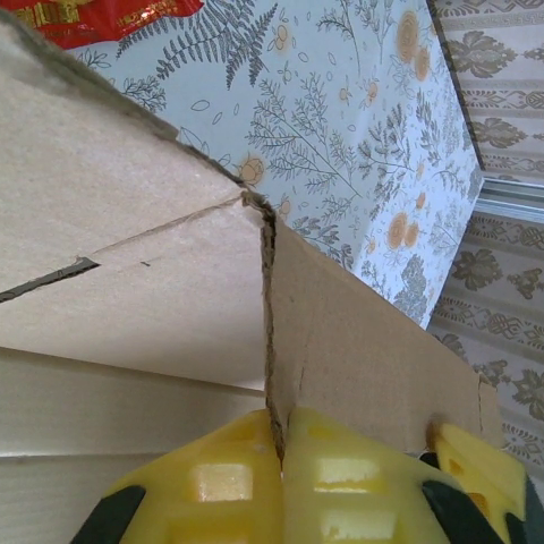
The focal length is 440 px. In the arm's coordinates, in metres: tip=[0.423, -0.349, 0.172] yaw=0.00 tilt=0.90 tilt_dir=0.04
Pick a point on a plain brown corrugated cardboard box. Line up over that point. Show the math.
Plain brown corrugated cardboard box: pixel (42, 172)
Going straight down, the gripper lands at: (89, 322)
Gap right in the image ≈ -0.021 m
Gap up in the image ≈ 0.055 m
Image right, in the arm's axes = (cos(yaw), sin(yaw)) = (cos(0.00), sin(0.00)) = (1.000, 0.000)
Image up, in the arm's axes = (-sin(yaw), cos(yaw)) = (0.000, 1.000)
Move = gap right * image right + gap up * image up = -0.021 * (1.000, 0.000) + 0.055 * (0.000, 1.000) = (-0.021, 0.055) m
Goal = tip + move = (0.423, -0.349) + (-0.021, 0.055) = (0.402, -0.294) m
Length of the move = sqrt((-0.021)^2 + 0.055^2) = 0.059 m
Lined up already (within 0.02 m)? 0.059 >= 0.02, so no
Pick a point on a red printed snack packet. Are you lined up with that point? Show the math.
Red printed snack packet: pixel (73, 23)
Going straight down, the gripper lands at: (89, 322)
Gap right in the image ≈ 0.041 m, after correcting for the viewing angle (in raw pixels, the point is left of the landing spot)
Gap up in the image ≈ 0.089 m
Image right, in the arm's axes = (cos(yaw), sin(yaw)) = (cos(0.00), sin(0.00)) = (1.000, 0.000)
Image up, in the arm's axes = (-sin(yaw), cos(yaw)) = (0.000, 1.000)
Move = gap right * image right + gap up * image up = 0.041 * (1.000, 0.000) + 0.089 * (0.000, 1.000) = (0.041, 0.089) m
Goal = tip + move = (0.423, -0.349) + (0.041, 0.089) = (0.464, -0.260) m
Length of the move = sqrt(0.041^2 + 0.089^2) = 0.098 m
Lined up (within 0.02 m)? 0.098 >= 0.02, so no
